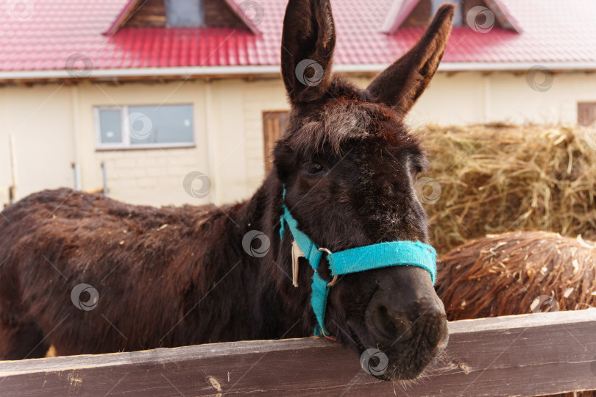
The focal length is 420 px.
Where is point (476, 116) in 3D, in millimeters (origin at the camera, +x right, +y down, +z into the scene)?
(4908, -2257, 11430)

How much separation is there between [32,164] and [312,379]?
37.0 feet

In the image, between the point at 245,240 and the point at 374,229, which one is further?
the point at 245,240

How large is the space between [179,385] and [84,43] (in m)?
12.2

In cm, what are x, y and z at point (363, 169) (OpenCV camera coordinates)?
(24, -11, 153)

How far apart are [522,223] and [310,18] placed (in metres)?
3.86

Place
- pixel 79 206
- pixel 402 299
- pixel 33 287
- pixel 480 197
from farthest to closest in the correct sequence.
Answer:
pixel 480 197, pixel 79 206, pixel 33 287, pixel 402 299

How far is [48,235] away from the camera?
2.69m

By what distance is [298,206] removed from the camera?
1.72 metres

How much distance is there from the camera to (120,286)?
238cm

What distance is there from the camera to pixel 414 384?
1.50 m

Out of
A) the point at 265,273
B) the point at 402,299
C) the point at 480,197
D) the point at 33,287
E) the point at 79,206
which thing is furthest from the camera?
the point at 480,197

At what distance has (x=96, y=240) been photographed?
8.47 feet

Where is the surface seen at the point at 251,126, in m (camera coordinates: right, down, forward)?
(-1.21, -1.88, 10.79)

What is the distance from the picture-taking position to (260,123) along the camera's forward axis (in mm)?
10742

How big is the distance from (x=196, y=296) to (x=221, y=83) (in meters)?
9.18

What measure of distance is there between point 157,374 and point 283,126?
4.21 ft

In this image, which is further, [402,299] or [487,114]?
[487,114]

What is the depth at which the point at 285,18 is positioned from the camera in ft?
5.71

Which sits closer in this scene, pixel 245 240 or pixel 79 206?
pixel 245 240

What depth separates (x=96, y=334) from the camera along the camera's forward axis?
2.38 m

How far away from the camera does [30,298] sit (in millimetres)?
2596

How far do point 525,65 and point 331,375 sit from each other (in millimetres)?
11693
